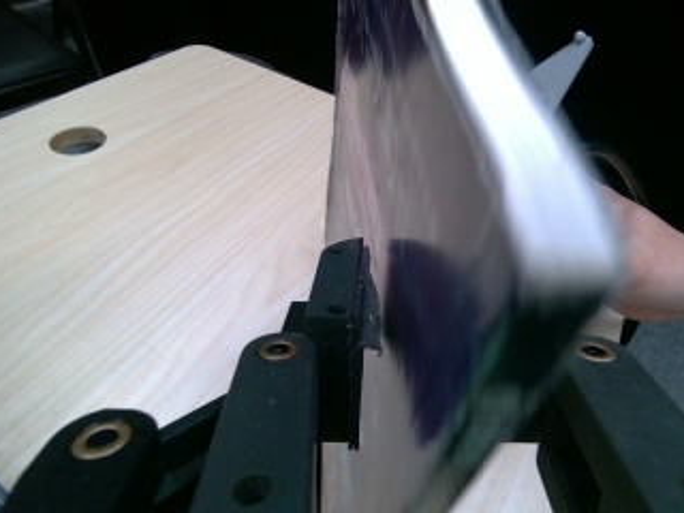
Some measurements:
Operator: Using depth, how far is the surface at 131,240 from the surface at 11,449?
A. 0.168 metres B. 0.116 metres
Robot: A. 0.168 metres
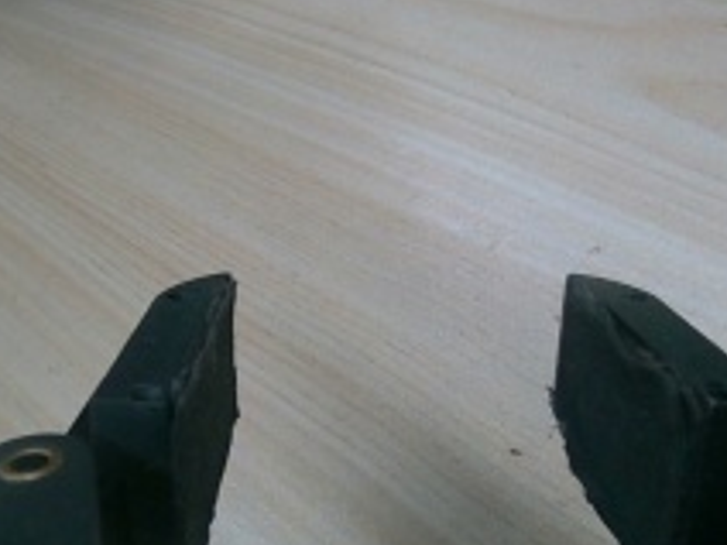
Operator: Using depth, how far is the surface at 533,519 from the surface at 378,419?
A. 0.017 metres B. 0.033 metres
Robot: B. 0.033 metres
